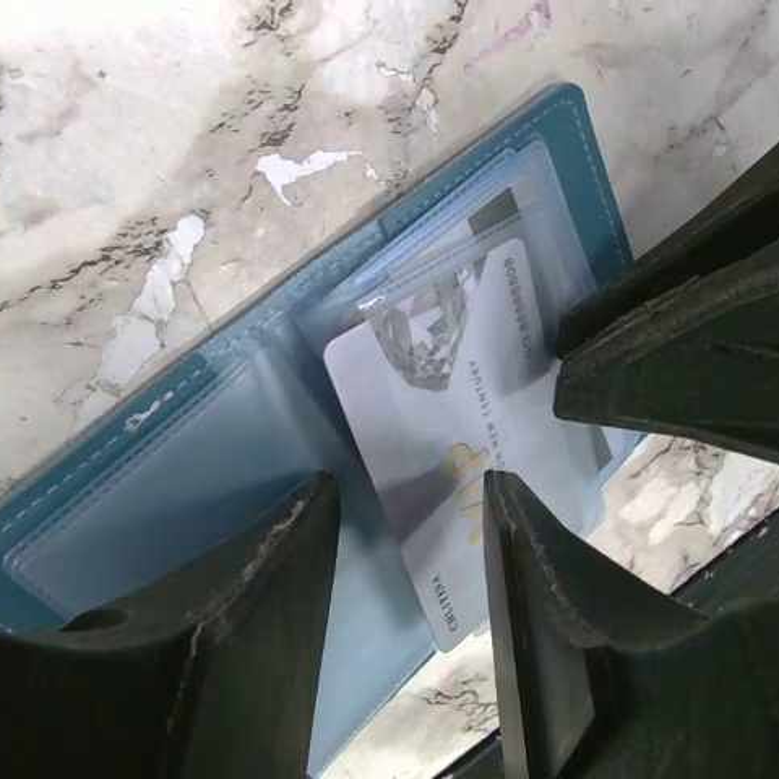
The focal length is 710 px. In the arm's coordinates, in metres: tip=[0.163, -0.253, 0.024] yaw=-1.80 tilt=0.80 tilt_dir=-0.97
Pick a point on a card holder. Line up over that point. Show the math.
Card holder: at (231, 426)
Going straight down, the gripper lands at: (394, 475)
Error right in the picture ~ -0.033 m
Error up in the picture ~ 0.017 m
Picture right, in the arm's axes = (cos(yaw), sin(yaw)) = (cos(-1.80), sin(-1.80)) = (-0.227, -0.974)
Picture up, in the arm's axes = (-sin(yaw), cos(yaw)) = (0.974, -0.227)
Move = error right * picture right + error up * picture up = -0.033 * (-0.227, -0.974) + 0.017 * (0.974, -0.227) = (0.024, 0.028) m
Goal = tip + move = (0.163, -0.253) + (0.024, 0.028) = (0.187, -0.225) m
Length of the move = sqrt(0.024**2 + 0.028**2) = 0.037 m
Lined up already (within 0.02 m)? 0.037 >= 0.02, so no
